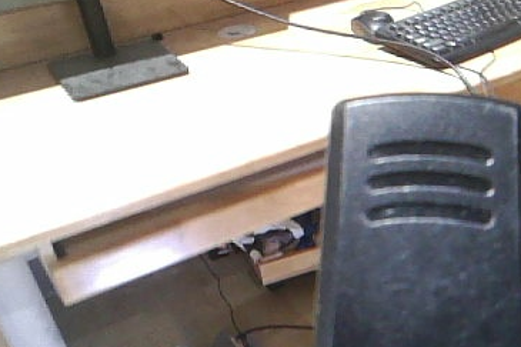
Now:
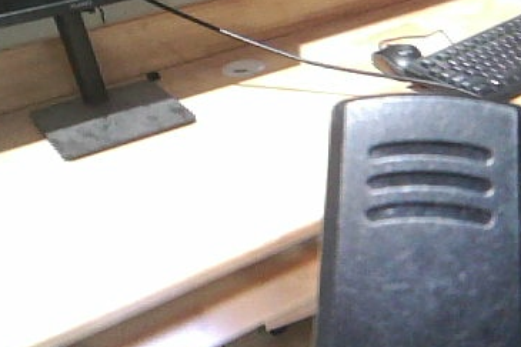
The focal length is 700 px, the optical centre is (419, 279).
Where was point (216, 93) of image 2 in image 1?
[210, 51]
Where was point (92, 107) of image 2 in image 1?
[101, 61]
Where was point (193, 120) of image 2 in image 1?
[186, 71]
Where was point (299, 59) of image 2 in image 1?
[288, 23]
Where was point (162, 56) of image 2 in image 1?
[165, 20]
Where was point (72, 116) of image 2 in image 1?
[83, 67]
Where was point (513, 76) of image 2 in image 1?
[470, 39]
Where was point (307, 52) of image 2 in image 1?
[296, 18]
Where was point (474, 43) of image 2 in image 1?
[441, 12]
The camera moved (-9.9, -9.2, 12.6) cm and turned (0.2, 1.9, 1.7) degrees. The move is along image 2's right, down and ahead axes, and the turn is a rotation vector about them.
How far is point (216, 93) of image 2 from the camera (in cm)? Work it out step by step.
Same point in image 1: (210, 51)
Lens distortion: small
Corrected for the turn = (210, 51) rotated by (-0.2, -1.9, -1.7) degrees = (178, 58)
Disparity in x = 178 - 216 = -38 px
Pixels from centre = 178 - 419 = -241 px
Depth = (focal length × move right - pixels from centre × move ahead) / disparity = (700 × (-9.9) - (-241) × 12.6) / (-38) = (-6930 - (-3036.6)) / (-38) = -3893.4 / (-38) = 102.5 cm
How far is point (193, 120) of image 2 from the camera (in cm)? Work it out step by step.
Same point in image 1: (186, 71)
Lens distortion: small
Corrected for the turn = (186, 71) rotated by (-0.2, -1.9, -1.7) degrees = (154, 79)
Disparity in y = 79 - 120 = -41 px
Pixels from centre = 79 - 279 = -200 px
Depth = (focal length × move down - pixels from centre × move ahead) / disparity = (700 × (-9.2) - (-200) × 12.6) / (-41) = (-6440 - (-2520)) / (-41) = -3920 / (-41) = 95.6 cm
